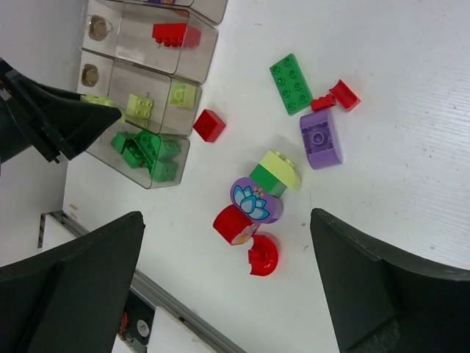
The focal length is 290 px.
Prompt: In the approach direction, what's the distance between the fingertips and the purple arch brick at pixel [261, 207]?
A. 10.7 cm B. 20.6 cm
Response: A.

Prompt: Tool tip moves 17 cm along its heading. Still short of the red square at pixel [209, 125] afterwards?
A. Yes B. No
Response: A.

Prompt: How much do the fingers need to go left or right to get in line with the purple arch brick at pixel [261, 207]?
A. 3.5 cm to the right B. 3.5 cm to the left
Response: A.

Prompt: What direction, left or right, puts the gripper in line with the red square at pixel [209, 125]?
A. left B. right
Response: A.

